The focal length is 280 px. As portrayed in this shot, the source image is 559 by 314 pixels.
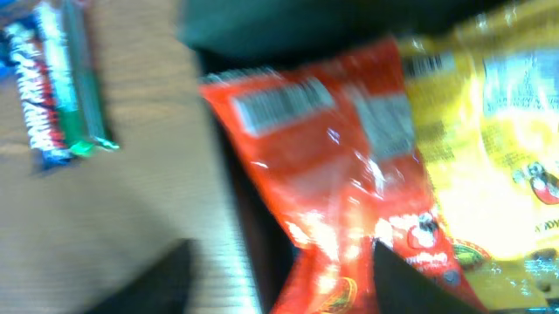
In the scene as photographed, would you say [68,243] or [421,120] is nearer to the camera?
[421,120]

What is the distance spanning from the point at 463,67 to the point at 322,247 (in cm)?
12.0

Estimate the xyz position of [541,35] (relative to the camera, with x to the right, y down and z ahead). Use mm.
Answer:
(129, -59, 137)

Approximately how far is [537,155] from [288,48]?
0.14 m

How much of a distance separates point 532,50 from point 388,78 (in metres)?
0.07

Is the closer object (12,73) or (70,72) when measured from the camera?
(70,72)

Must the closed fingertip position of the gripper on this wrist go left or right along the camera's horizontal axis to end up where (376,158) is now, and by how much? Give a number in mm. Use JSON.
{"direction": "right", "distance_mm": 49}

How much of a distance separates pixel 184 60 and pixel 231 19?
10.3 cm

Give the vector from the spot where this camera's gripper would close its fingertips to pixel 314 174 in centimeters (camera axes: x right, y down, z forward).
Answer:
(1.8, -2.5, 4.6)

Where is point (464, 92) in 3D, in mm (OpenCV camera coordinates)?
(97, -33, 145)

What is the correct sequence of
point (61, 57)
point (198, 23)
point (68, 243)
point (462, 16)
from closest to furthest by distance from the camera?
point (198, 23), point (462, 16), point (61, 57), point (68, 243)

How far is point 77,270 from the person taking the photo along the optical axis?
10.43 inches

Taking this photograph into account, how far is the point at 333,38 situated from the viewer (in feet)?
0.56

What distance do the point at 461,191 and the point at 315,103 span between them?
92 mm

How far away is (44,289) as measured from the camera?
0.28 metres

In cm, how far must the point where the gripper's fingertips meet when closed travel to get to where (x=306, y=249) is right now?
6.4

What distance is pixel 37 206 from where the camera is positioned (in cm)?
27.2

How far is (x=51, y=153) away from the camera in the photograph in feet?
0.79

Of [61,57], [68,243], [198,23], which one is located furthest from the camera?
[68,243]

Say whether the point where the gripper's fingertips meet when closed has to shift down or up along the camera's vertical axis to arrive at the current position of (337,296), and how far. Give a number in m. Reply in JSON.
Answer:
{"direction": "down", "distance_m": 0.041}

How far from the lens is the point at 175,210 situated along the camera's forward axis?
237 mm

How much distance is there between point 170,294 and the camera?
73mm

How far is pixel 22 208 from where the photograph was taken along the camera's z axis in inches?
10.87

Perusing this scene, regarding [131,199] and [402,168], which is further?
[131,199]

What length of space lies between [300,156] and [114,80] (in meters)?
0.20

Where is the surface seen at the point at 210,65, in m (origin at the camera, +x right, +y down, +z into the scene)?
(-0.037, -0.050, 0.157)

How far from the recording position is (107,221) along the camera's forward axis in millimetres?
253
